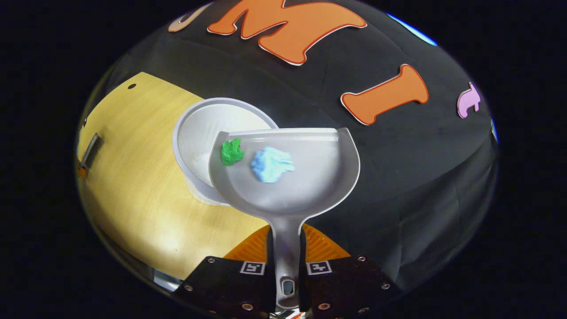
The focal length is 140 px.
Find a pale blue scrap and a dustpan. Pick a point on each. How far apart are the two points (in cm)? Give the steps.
Pale blue scrap: at (271, 164), depth ≈ 16.4 cm
Dustpan: at (310, 181), depth ≈ 16.4 cm
Gap in the image plane ≈ 5.1 cm
Depth gap = 16.4 − 16.4 = 0.0 cm
Distance = √(gap in the image plane² + depth gap²) = √(5.1² + 0.0²) = 5.1 cm
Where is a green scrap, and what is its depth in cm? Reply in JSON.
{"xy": [231, 151], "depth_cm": 16.5}
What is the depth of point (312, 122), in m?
0.412
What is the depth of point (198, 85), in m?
0.375
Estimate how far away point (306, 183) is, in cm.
16.3
